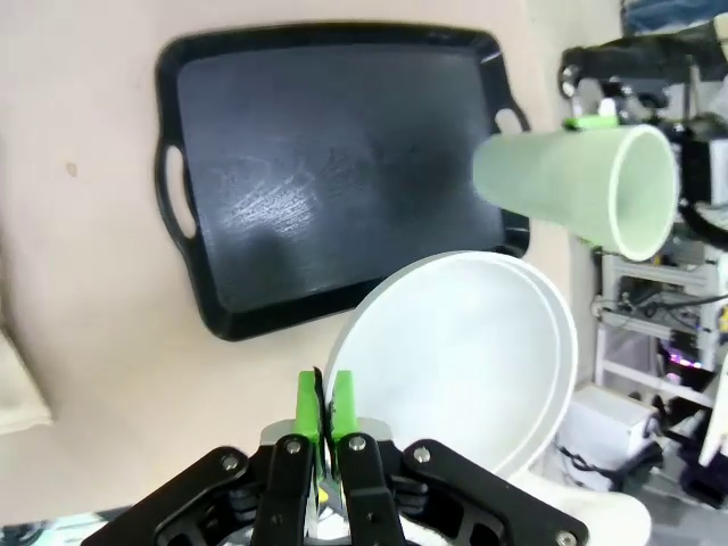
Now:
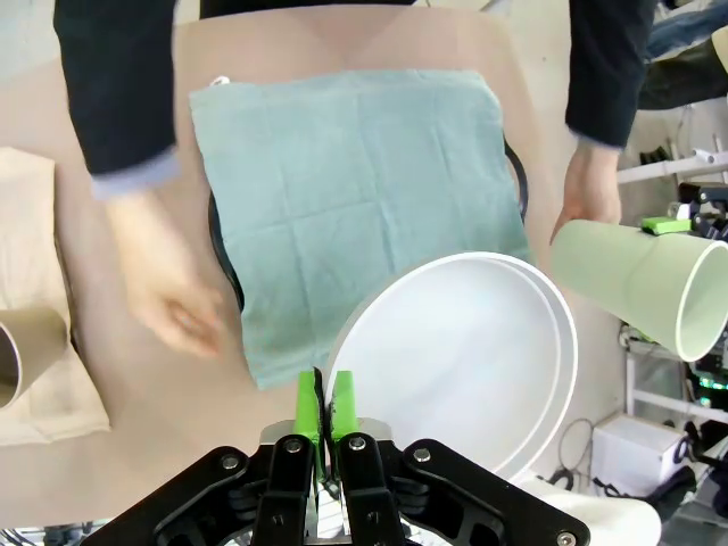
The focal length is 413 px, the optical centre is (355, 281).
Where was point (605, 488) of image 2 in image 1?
[572, 458]
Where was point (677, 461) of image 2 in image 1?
[645, 436]
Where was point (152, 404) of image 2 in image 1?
[96, 394]
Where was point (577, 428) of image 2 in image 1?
hidden
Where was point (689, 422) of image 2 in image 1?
[657, 396]
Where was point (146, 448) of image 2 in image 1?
[92, 443]
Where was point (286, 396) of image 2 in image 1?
[248, 383]
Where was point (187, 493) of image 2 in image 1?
on the gripper
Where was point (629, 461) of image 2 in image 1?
[597, 433]
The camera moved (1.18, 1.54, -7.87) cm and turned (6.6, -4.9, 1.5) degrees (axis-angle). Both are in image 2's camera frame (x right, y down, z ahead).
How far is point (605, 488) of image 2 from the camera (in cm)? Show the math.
Same point in image 1: (572, 458)
Lens distortion: too large to triangulate
Estimated depth ≈ 168.3 cm
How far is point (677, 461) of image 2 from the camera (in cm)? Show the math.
Same point in image 1: (645, 436)
Lens distortion: too large to triangulate
Estimated depth ≈ 139.8 cm
